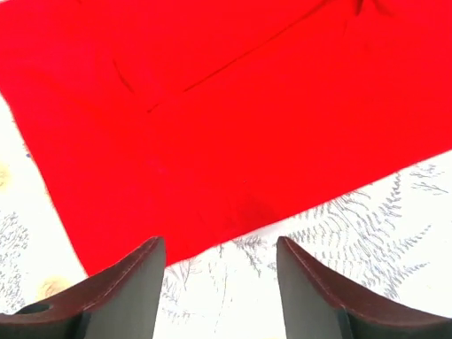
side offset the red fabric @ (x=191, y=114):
Left 0.021 m
